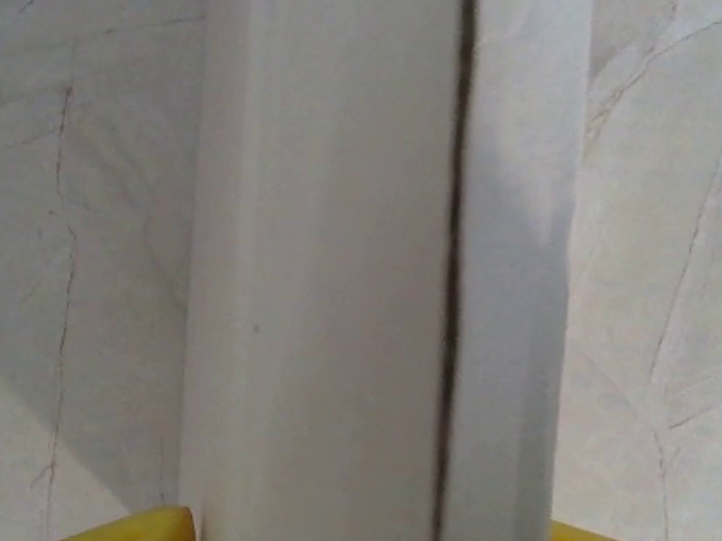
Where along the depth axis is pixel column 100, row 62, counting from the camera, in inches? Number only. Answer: 6.7
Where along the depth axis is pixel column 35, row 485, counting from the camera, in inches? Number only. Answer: 6.6
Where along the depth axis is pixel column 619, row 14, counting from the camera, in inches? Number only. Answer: 8.2
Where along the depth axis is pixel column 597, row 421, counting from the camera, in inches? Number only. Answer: 8.1
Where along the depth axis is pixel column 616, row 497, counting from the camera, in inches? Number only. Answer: 8.2
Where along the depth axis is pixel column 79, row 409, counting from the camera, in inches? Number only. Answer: 6.7
